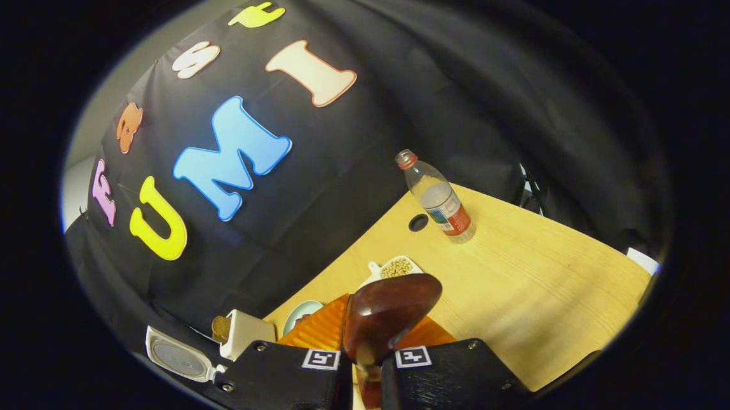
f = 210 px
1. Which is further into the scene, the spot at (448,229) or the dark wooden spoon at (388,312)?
I'd go with the spot at (448,229).
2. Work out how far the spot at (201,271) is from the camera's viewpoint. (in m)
0.565 m from the camera.
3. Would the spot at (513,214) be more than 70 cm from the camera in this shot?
Nope
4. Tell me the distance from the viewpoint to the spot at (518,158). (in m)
The camera is 0.527 m from the spot at (518,158).
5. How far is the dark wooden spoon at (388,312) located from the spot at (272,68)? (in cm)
I'd say 69.7 cm.
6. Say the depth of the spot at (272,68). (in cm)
That's 43.5 cm.
